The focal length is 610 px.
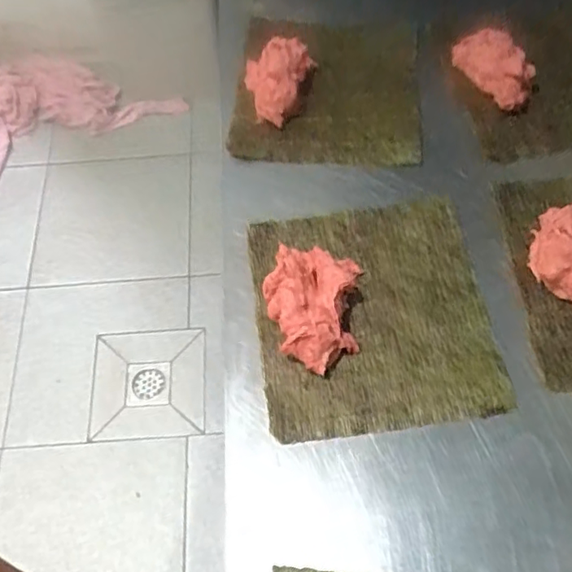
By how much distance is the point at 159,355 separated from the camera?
1398 millimetres

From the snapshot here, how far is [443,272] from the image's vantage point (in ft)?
1.687

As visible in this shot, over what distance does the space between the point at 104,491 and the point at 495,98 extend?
41.84 inches

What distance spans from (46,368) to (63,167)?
1.883ft

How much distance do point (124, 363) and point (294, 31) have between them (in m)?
0.950

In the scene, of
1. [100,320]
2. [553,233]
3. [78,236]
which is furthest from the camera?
[78,236]

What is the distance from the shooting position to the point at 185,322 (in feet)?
4.669

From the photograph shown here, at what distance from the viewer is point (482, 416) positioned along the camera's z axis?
17.80 inches

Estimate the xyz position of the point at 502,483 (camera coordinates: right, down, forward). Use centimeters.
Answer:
(15.2, 13.9, 42.8)

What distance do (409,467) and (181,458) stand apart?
927 millimetres

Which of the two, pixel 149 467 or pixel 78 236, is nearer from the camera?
pixel 149 467

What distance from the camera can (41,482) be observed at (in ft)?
4.162

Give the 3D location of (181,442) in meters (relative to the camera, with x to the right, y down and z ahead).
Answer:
(-0.222, 0.333, 1.297)

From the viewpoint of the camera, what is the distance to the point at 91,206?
163.8cm

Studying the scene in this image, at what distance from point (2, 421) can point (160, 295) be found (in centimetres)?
44.5

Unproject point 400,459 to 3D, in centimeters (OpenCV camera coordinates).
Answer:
(8.3, 12.6, 44.2)

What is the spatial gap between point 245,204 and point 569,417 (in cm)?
33.4

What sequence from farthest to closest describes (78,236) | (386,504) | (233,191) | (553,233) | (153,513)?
(78,236), (153,513), (233,191), (553,233), (386,504)

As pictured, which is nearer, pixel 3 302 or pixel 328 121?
pixel 328 121

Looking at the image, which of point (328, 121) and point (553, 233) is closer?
point (553, 233)

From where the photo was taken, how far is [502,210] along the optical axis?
544 mm

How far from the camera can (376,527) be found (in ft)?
1.383

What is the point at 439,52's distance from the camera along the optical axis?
64.9 centimetres
